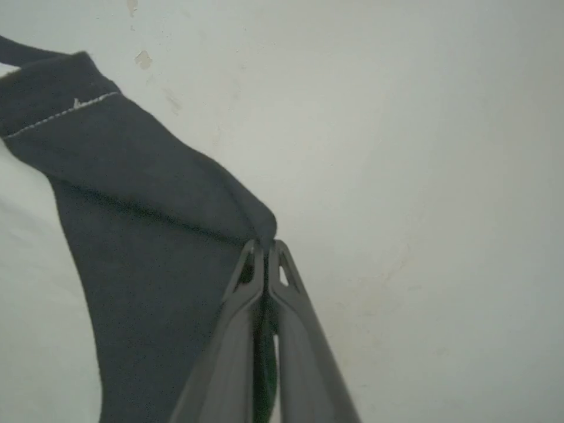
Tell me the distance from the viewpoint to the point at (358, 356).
The distance from the camera to the point at (358, 356) is 37.0 cm.

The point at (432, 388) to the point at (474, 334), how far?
The vector from the point at (432, 388) to the point at (474, 334) has a length of 9.8 cm.

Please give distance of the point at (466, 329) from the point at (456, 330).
Between the point at (466, 329) and the point at (456, 330), the distance is 1.2 cm.

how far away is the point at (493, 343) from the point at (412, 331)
Measured in 3D, the distance from the point at (412, 331) to the point at (493, 343) is 9.8 cm.

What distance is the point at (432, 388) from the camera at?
The estimated depth of the point at (432, 388) from the camera is 38.1 cm.

